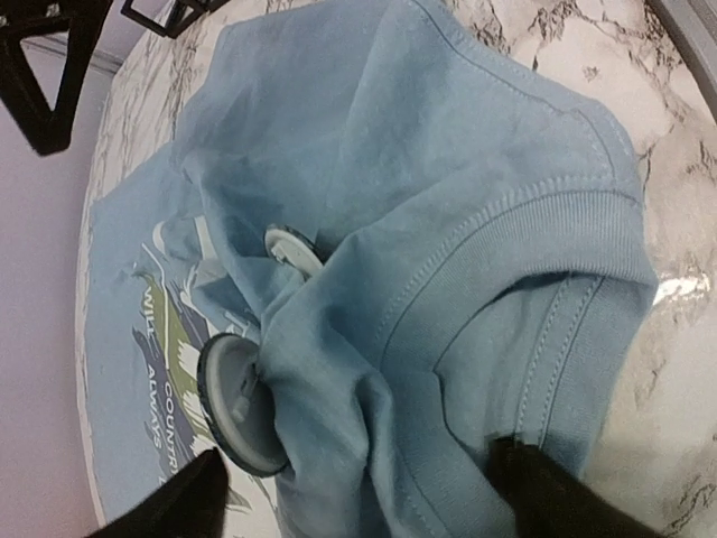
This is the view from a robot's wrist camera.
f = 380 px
### Which is nearer to the camera, would you say: the spot at pixel (290, 43) or the spot at pixel (529, 462)?
The spot at pixel (529, 462)

### how much farther is the spot at pixel (342, 74) compared to the spot at pixel (478, 345)
I need it in millimetres.
51 millimetres

### Check which of the spot at pixel (77, 441) and the spot at pixel (315, 71) is farther from the camera.
The spot at pixel (77, 441)

### Any idea how far the spot at pixel (489, 481) is from the spot at pixel (77, 441)? I need it in millimetres.
641 millimetres

